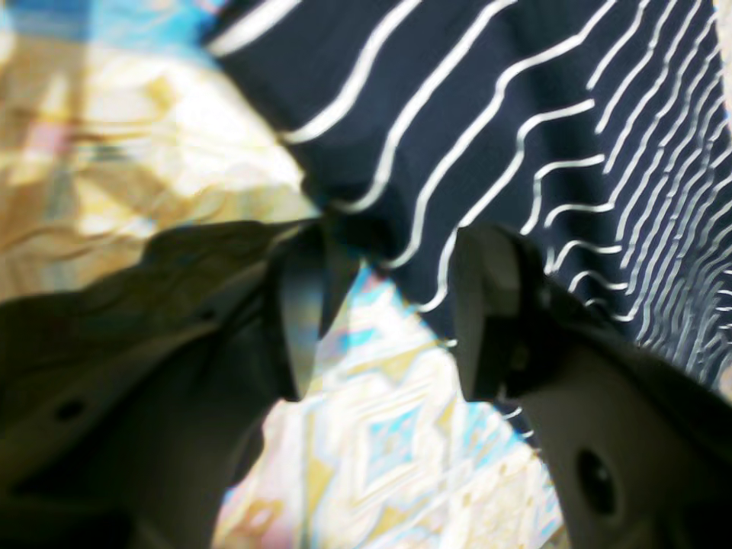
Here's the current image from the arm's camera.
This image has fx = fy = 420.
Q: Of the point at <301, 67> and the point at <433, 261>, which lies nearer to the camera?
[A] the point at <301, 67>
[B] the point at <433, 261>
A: A
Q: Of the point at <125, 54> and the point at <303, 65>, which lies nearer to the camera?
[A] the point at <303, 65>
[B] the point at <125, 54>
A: B
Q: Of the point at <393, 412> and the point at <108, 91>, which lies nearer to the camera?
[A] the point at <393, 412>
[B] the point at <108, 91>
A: B
